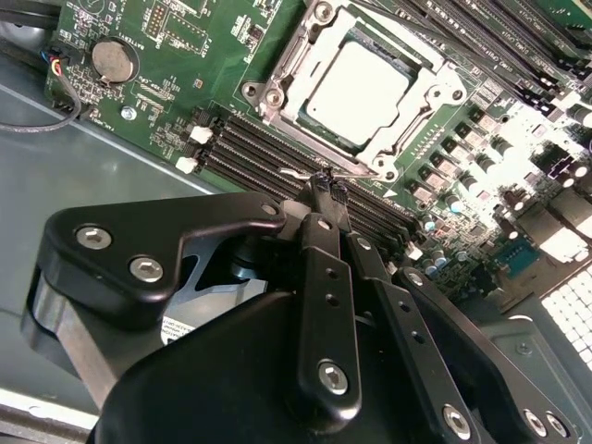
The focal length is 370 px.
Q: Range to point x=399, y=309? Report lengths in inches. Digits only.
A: 3.6
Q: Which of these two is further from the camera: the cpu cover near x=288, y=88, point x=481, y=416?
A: cpu cover near x=288, y=88
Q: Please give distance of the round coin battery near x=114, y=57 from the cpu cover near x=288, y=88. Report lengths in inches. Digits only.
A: 3.5
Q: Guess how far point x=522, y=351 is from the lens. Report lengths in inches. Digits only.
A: 7.9
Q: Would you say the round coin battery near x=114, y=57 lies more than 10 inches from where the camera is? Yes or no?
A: No.
